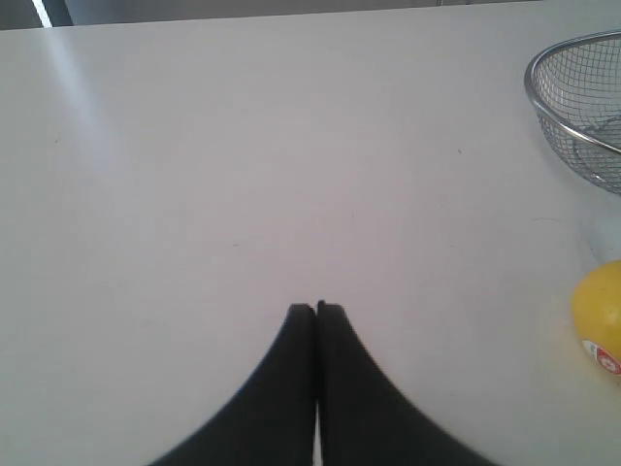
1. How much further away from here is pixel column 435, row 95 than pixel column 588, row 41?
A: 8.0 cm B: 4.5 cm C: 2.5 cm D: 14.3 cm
A
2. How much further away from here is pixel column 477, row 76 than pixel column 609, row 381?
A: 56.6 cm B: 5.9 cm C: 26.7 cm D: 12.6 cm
C
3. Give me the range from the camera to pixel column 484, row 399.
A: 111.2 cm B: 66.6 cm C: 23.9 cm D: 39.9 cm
C
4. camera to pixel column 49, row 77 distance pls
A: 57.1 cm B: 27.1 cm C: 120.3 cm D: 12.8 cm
A
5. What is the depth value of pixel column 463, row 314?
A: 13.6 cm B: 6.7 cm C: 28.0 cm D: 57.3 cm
C
